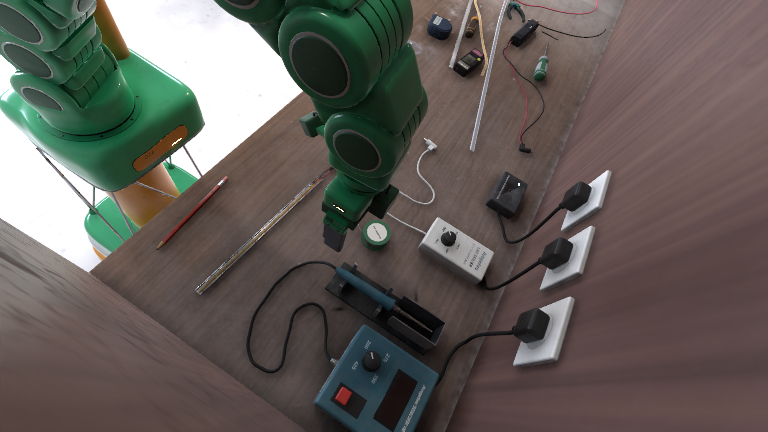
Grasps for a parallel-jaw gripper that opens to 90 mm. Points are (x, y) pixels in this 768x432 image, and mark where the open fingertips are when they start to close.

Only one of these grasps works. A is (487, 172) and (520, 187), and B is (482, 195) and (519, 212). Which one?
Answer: B

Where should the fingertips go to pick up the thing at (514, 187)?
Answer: [[481, 201], [516, 215]]

